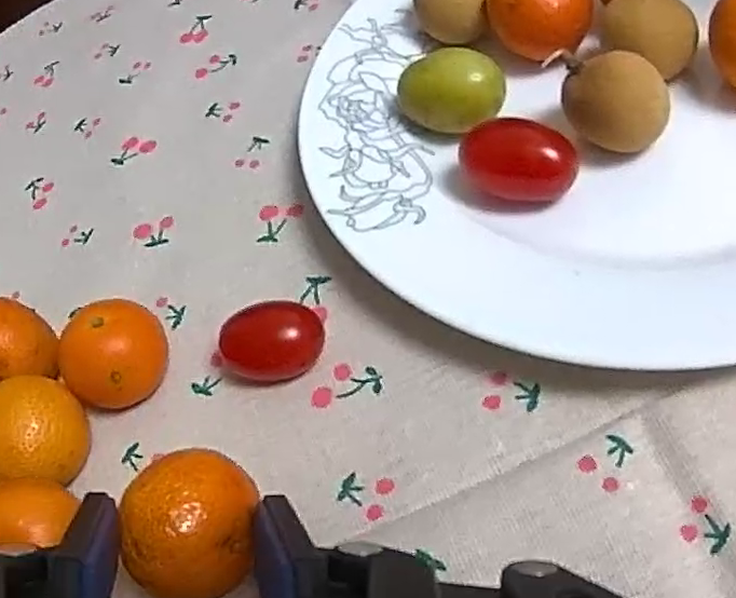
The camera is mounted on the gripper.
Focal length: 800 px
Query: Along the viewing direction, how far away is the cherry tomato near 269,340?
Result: Looks like 194 millimetres.
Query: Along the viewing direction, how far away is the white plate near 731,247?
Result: Looks like 178 millimetres.
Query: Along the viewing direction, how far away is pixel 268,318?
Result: Looks like 196 millimetres.
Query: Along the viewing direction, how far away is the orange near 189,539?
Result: Looks like 140 millimetres.
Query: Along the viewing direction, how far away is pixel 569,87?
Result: Looks like 200 millimetres.
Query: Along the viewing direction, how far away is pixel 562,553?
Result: Looks like 154 millimetres.
